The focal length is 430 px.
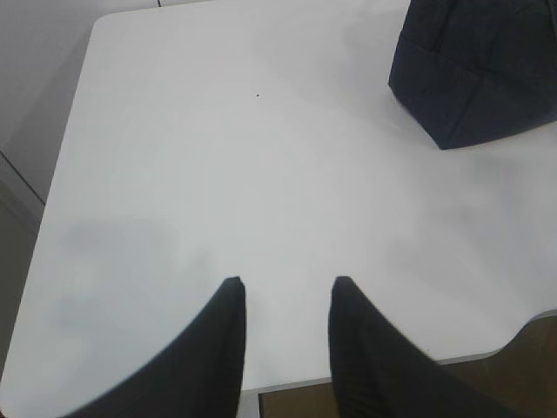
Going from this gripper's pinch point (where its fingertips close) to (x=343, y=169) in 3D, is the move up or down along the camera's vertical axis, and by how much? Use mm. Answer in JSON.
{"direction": "up", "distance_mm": 59}

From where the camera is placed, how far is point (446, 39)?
392 mm

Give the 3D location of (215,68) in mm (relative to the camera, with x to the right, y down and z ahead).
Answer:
(-85, -171, 580)

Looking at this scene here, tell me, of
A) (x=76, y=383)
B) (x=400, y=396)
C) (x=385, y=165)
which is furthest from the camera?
(x=385, y=165)

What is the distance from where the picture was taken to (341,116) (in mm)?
504

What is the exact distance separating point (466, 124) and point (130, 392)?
427 mm

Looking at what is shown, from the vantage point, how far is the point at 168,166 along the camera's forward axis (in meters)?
0.466

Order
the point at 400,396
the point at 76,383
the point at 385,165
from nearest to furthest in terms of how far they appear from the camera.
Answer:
the point at 400,396 < the point at 76,383 < the point at 385,165

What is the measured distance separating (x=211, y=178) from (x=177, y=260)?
0.336 ft

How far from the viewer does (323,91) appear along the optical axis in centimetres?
53.7

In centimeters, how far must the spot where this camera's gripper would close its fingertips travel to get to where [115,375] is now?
26.4

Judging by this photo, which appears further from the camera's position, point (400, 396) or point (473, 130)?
point (473, 130)

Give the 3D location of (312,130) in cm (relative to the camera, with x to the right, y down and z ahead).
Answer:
(3.9, -7.4, 49.1)

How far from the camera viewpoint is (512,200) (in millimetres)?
413

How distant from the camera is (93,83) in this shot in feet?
1.873

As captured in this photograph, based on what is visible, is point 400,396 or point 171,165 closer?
point 400,396

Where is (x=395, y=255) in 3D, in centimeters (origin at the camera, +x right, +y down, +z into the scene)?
(10.4, 5.4, 38.1)

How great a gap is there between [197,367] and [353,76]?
52.4 cm

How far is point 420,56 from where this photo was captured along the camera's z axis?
428 mm

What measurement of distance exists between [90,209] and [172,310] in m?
0.150

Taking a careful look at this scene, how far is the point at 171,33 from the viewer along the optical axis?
641mm

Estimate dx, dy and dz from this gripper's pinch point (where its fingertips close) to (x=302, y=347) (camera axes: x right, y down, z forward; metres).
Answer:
(0.016, 0.087, 0.212)

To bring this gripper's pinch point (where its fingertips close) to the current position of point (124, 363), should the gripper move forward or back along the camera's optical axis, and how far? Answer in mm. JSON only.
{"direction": "forward", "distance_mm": 213}

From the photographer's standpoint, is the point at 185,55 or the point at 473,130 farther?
the point at 185,55

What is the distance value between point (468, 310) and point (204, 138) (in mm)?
320

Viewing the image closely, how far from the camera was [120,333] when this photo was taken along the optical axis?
349 mm

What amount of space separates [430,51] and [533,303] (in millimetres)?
242
